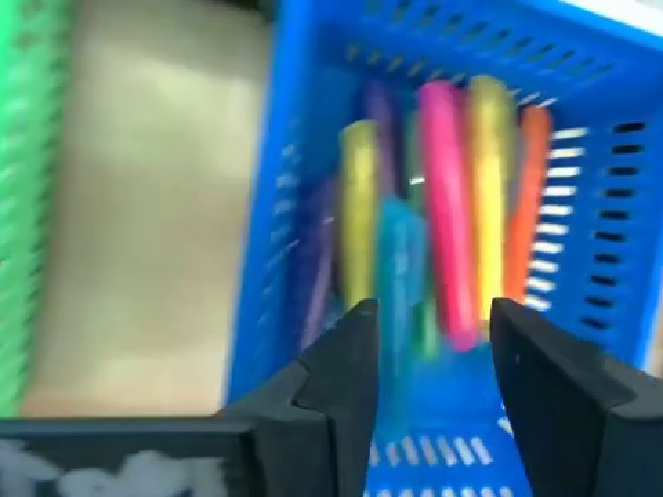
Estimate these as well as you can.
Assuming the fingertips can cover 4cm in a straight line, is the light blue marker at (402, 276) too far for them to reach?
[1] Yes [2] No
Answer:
2
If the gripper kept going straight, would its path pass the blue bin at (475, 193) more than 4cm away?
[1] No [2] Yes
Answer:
1
